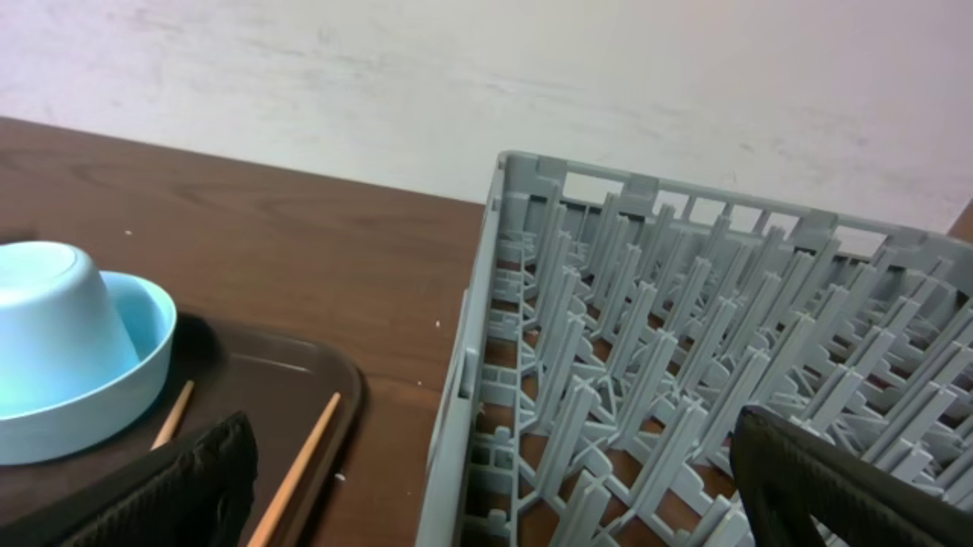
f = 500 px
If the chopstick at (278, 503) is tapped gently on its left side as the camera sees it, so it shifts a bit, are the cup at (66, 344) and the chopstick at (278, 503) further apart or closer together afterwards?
Further apart
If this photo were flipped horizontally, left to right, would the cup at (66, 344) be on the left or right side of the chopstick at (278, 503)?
Right
